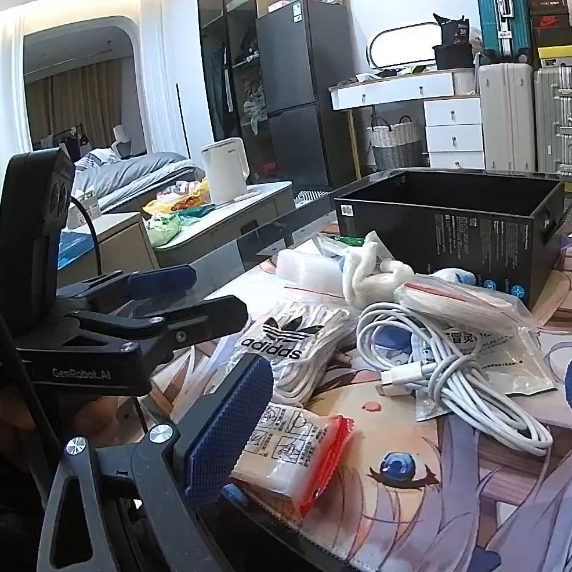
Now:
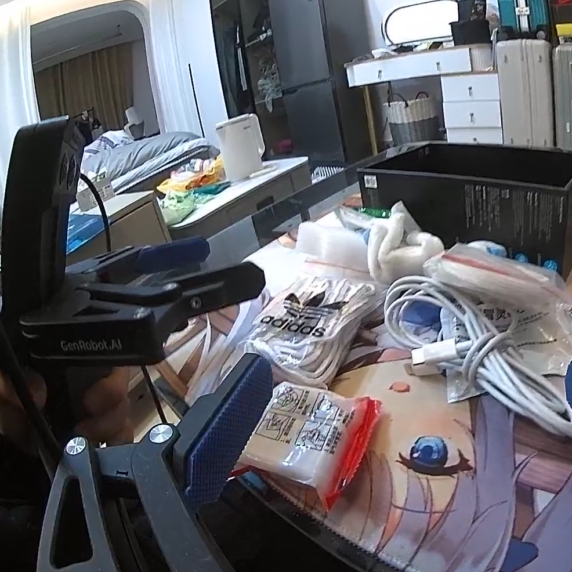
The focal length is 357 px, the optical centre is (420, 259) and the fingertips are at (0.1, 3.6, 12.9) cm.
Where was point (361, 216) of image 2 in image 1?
[337, 243]
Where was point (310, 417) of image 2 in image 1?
[285, 432]
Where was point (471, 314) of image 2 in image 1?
[437, 339]
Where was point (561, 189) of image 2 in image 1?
[526, 217]
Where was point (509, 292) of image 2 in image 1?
[472, 318]
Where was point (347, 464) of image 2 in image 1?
[320, 476]
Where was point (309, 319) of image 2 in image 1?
[287, 342]
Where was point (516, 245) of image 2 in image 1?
[484, 272]
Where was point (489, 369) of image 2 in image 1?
[453, 390]
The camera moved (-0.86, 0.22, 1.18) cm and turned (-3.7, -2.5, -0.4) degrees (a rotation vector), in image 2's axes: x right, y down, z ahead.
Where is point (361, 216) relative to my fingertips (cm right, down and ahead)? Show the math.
In image 1: (337, 243)
Lens distortion: small
With the camera's turn undone = (337, 243) rotated by (3.7, 2.5, 0.4) degrees = (353, 220)
Parallax in x = 353 - 361 = -8 px, too small to triangulate
Estimated depth: about 27.1 cm
Right of the camera = (x - centre x) * depth / focal length = (361 - 420) * 27.1 / 357 = -4.5 cm
Down from the camera = (y - centre y) * depth / focal length = (216 - 259) * 27.1 / 357 = -3.3 cm
Offset = (right, down, depth) - fingertips = (-4.5, -3.3, 27.1) - (0.1, 3.6, 12.9) = (-4.6, -6.9, 14.2) cm
Between the fingers? no
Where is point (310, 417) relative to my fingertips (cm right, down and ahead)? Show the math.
In image 1: (285, 432)
Lens distortion: too large to triangulate
Estimated depth: about 14.1 cm
Right of the camera: about -4.9 cm
Down from the camera: about 6.9 cm
Offset = (right, down, depth) - fingertips = (-4.9, 6.9, 14.1) - (0.1, 3.6, 12.9) = (-5.0, 3.3, 1.2) cm
Between the fingers? no
